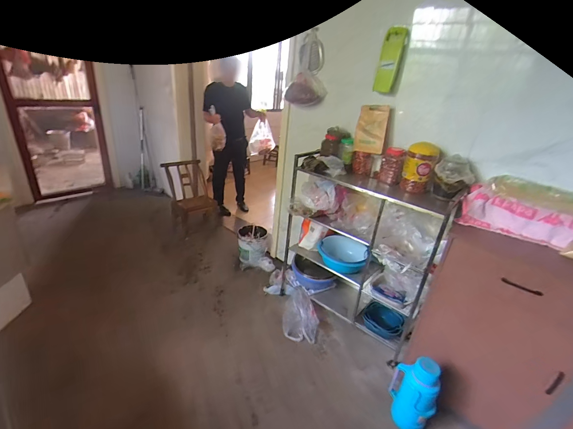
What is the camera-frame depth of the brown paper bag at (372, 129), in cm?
167.2
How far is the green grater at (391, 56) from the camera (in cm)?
146.7
